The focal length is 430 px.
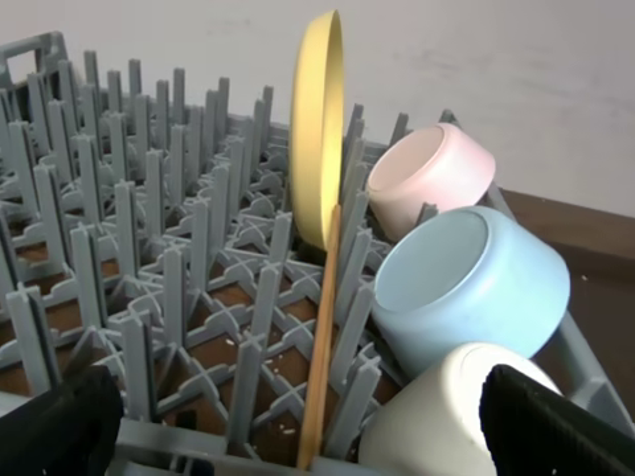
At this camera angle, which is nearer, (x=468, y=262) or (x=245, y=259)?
(x=468, y=262)

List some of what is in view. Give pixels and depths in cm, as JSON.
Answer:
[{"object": "chopstick", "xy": [324, 357], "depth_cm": 27.0}, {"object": "plate", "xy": [318, 132], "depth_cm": 26.0}, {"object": "cup", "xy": [437, 423], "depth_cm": 17.4}, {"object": "blue bowl", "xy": [470, 284], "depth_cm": 22.7}]

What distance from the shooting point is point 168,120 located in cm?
49.8

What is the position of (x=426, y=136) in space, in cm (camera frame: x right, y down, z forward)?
(9.7, -9.0, 38.8)

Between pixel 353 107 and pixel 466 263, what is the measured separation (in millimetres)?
366

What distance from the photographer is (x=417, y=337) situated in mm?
238

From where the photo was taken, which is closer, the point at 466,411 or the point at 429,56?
the point at 466,411

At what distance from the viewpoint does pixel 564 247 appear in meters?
0.50

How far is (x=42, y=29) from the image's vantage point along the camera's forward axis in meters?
0.55

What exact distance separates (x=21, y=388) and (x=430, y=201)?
30.7cm

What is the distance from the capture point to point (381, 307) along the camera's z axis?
26.4cm

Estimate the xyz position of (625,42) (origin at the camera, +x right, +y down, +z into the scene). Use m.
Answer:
(0.354, -0.225, 0.510)

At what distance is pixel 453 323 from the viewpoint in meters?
0.23

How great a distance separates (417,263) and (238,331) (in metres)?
0.13

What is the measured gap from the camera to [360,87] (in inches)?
22.04

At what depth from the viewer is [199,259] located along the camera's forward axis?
30.3cm

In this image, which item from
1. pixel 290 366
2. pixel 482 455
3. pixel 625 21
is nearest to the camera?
pixel 482 455
